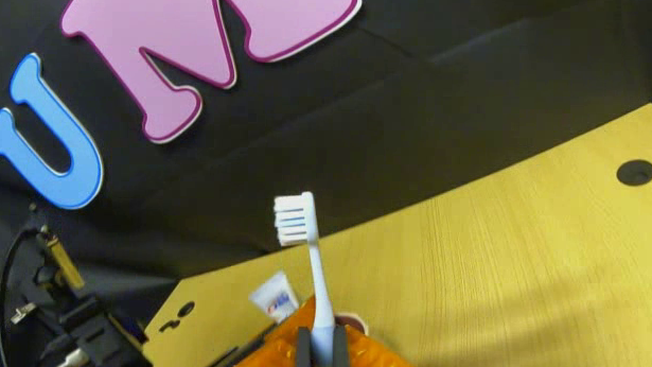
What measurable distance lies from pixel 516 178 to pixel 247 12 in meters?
0.432

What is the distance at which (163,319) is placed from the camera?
0.700 meters

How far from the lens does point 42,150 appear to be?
0.524 m

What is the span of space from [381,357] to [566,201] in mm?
349

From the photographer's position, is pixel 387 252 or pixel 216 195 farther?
pixel 216 195

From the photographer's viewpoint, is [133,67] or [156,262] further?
[156,262]

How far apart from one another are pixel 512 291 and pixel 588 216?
0.129 meters

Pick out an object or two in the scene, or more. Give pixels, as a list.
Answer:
- toothpaste tube (276, 294)
- toothbrush (314, 268)
- cup (357, 325)

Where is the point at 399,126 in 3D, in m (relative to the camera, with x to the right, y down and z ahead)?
(0.097, -0.085, 0.437)

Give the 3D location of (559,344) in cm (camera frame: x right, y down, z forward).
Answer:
(19.5, 15.1, 20.4)

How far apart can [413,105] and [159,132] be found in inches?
14.78

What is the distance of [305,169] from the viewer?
50.2 centimetres

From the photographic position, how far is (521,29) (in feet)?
1.053

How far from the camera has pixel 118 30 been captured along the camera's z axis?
14.76 inches

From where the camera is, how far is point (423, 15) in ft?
1.097

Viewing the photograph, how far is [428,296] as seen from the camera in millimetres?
354

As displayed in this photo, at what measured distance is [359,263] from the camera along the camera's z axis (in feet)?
1.609

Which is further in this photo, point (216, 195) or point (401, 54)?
point (216, 195)
